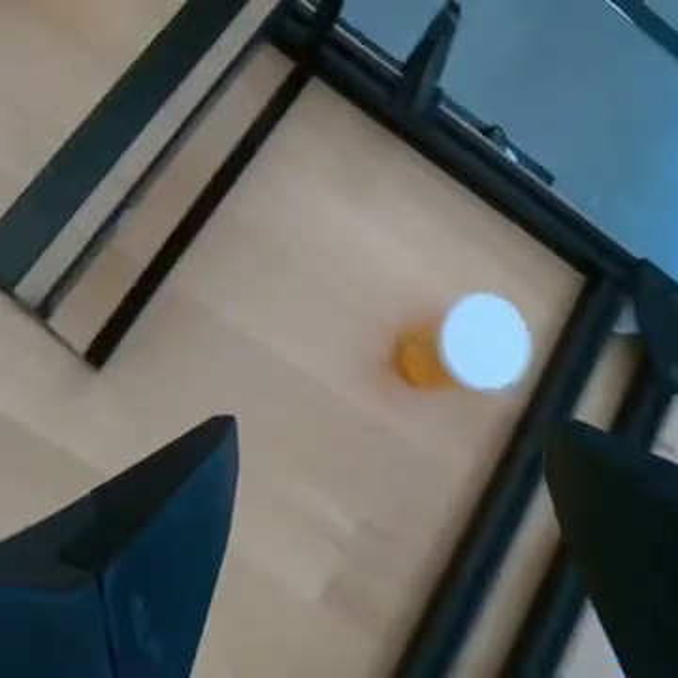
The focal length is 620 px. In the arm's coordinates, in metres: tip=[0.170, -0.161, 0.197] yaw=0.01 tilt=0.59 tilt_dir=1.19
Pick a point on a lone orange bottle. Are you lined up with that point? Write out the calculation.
Lone orange bottle: pixel (469, 347)
Going straight down, the gripper lands at: (245, 443)
Gap right in the image ≈ 0.091 m
Gap up in the image ≈ 0.043 m
Image right, in the arm's axes = (cos(yaw), sin(yaw)) = (cos(0.01), sin(0.01)) = (1.000, 0.010)
Image up, in the arm's axes = (-sin(yaw), cos(yaw)) = (-0.010, 1.000)
Move = gap right × image right + gap up × image up = 0.091 × (1.000, 0.010) + 0.043 × (-0.010, 1.000) = (0.091, 0.044) m
New position = tip + move = (0.170, -0.161) + (0.091, 0.044) = (0.261, -0.117) m
Length of the move = √(0.091² + 0.044²) = 0.101 m
Lined up (within 0.02 m)? 0.101 ≥ 0.02, so no
